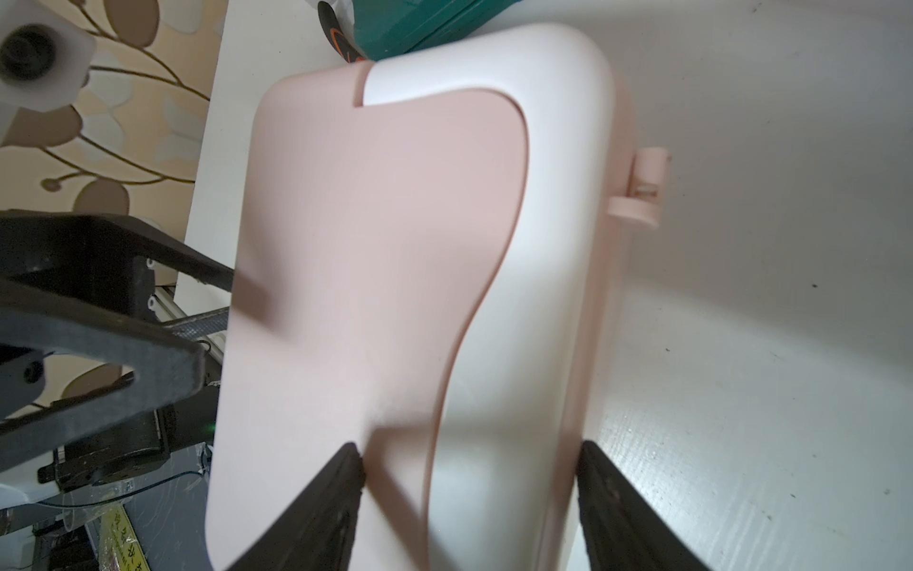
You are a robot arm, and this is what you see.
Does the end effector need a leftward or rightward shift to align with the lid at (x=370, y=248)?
left

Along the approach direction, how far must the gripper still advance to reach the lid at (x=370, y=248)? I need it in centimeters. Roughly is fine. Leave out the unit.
3

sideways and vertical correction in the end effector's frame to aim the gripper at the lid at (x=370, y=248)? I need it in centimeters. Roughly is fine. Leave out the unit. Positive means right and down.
(-3, -5)

